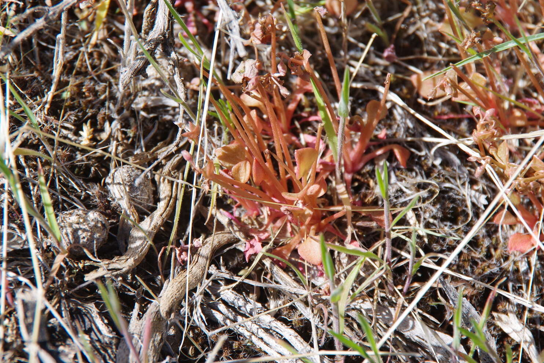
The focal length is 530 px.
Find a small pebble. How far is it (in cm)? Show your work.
Location: (82, 231)
Edge pixels: (61, 233), (107, 228)
Apparent span = sqrt((107 - 61)^2 + (233 - 228)^2) = 46 px
Physical span ≈ 1.0 cm
Distance from the camera = focal length * physical span / apparent span = 530 * 1.0 / 46 = 11.5 cm
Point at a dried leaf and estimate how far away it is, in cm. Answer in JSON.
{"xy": [518, 334], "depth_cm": 12.2}
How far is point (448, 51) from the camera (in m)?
0.148
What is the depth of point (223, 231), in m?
0.128
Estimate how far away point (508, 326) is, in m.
0.123
